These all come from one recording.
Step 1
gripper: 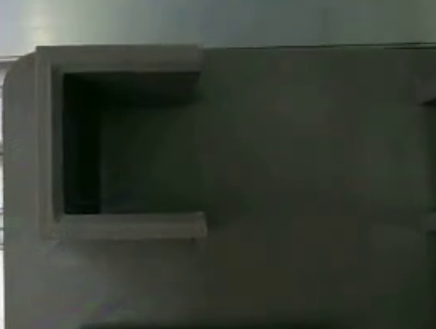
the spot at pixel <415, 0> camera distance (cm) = 18
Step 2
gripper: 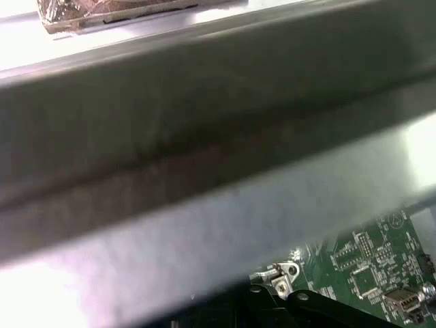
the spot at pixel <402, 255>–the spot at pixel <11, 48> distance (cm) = 31
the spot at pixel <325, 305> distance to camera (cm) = 13
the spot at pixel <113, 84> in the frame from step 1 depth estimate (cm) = 14
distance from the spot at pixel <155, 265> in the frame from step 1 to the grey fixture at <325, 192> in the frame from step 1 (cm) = 5
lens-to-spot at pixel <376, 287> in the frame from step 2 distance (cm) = 18
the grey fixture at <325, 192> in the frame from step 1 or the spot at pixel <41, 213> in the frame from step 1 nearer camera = spot at pixel <41, 213> in the frame from step 1
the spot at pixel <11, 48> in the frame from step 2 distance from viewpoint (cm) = 19
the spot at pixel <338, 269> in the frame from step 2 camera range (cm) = 18
